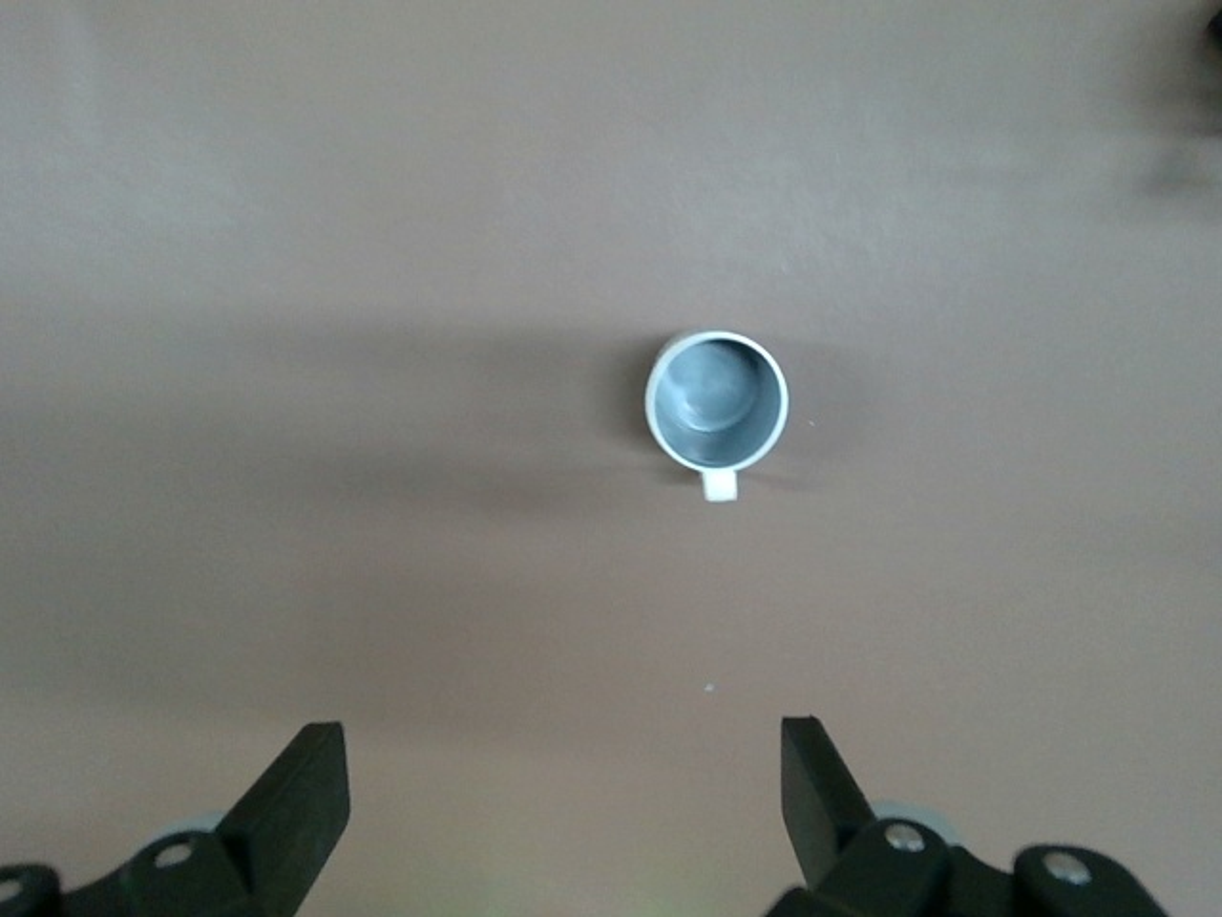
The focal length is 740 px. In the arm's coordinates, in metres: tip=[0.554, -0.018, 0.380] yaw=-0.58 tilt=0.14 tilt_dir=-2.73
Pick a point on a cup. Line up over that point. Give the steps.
Cup: at (715, 392)
Where the gripper would land: (637, 417)
Gap right in the image ~ 0.056 m
Gap up in the image ~ 0.019 m
Image right, in the arm's axes = (cos(yaw), sin(yaw)) = (cos(-0.58), sin(-0.58)) = (0.836, -0.548)
Image up, in the arm's axes = (-sin(yaw), cos(yaw)) = (0.548, 0.836)
Move = gap right * image right + gap up * image up = 0.056 * (0.836, -0.548) + 0.019 * (0.548, 0.836) = (0.057, -0.015) m
Target = tip + move = (0.554, -0.018) + (0.057, -0.015) = (0.611, -0.033) m
Distance to move = sqrt(0.057**2 + (-0.015)**2) = 0.059 m
Lined up before moving (within 0.02 m)? 0.059 >= 0.02, so no
